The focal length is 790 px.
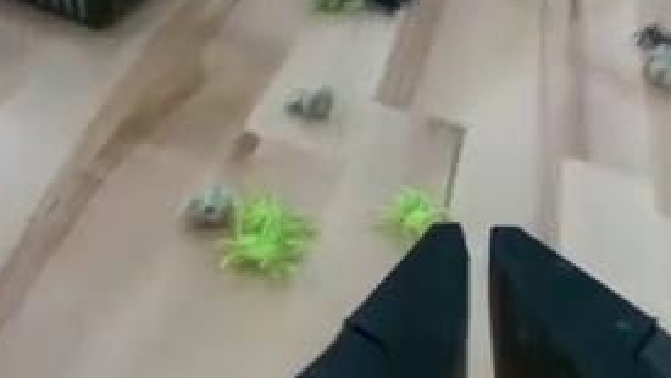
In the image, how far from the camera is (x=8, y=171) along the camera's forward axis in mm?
285

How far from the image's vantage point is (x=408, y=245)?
0.947 feet

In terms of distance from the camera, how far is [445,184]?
1.040ft

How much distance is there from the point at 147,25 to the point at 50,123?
0.078 m

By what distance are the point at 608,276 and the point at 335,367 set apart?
24.8 centimetres

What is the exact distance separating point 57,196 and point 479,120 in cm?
17.8

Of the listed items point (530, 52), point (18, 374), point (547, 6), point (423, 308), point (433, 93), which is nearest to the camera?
point (423, 308)

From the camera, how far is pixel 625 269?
0.973 ft

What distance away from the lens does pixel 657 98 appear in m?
0.391

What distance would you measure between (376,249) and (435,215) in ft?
0.096

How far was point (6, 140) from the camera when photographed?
29.6 centimetres

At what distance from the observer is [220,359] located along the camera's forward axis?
243 mm

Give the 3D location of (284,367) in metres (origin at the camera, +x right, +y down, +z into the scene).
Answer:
(-0.015, 0.053, 0.244)

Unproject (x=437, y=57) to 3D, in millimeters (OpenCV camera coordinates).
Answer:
(51, -65, 384)

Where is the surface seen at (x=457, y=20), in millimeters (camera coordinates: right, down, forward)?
(66, -90, 414)

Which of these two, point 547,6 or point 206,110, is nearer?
point 206,110

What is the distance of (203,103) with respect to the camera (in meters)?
0.329

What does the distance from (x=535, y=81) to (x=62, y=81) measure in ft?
0.712

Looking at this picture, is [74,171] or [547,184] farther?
[547,184]

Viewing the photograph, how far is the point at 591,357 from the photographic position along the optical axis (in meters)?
0.068

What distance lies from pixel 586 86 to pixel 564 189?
86 mm

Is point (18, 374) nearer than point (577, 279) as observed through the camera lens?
No

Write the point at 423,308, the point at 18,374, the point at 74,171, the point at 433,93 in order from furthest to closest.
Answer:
the point at 433,93 > the point at 74,171 > the point at 18,374 > the point at 423,308
